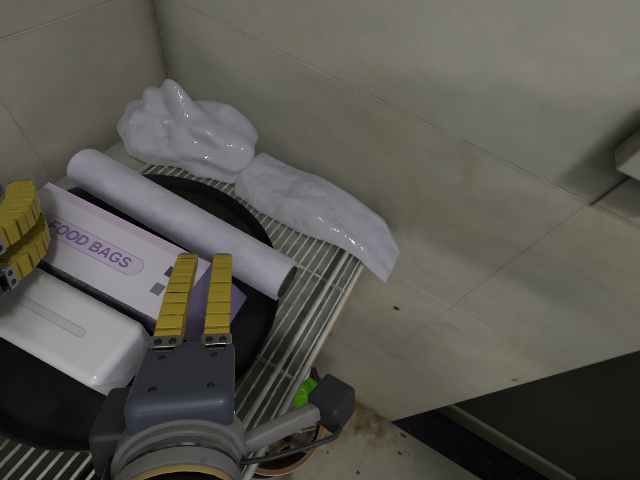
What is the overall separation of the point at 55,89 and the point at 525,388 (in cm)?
121.3

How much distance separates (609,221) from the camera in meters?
0.372

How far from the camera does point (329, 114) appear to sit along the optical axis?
449 mm

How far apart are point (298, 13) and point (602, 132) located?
33.5cm

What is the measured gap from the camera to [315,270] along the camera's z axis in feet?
1.452

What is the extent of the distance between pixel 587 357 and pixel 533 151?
38.9cm

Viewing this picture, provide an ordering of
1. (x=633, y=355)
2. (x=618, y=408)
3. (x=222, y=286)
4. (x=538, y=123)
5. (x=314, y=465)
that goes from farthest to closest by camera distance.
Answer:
(x=314, y=465) → (x=618, y=408) → (x=633, y=355) → (x=538, y=123) → (x=222, y=286)

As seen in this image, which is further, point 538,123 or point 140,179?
point 140,179

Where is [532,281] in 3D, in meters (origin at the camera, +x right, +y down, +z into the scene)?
(0.307, 0.060, 0.482)

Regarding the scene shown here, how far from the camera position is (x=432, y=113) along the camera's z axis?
15.04 inches

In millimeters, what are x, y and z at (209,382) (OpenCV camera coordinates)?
(-60, 78, 182)

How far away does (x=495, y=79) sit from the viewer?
0.329 meters

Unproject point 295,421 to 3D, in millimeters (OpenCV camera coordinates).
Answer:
(-15, 111, 205)

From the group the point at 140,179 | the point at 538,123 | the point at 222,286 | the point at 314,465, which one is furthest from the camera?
the point at 314,465

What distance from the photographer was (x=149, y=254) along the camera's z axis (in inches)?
13.49

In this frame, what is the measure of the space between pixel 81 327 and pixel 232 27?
386 mm

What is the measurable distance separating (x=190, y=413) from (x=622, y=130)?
0.419 metres

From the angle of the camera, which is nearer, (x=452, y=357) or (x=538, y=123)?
(x=538, y=123)

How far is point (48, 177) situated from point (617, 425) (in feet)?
4.376

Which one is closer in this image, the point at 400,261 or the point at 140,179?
the point at 140,179

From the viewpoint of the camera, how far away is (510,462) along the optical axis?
128.9 centimetres

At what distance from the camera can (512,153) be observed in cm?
37.1

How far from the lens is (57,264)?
319 millimetres
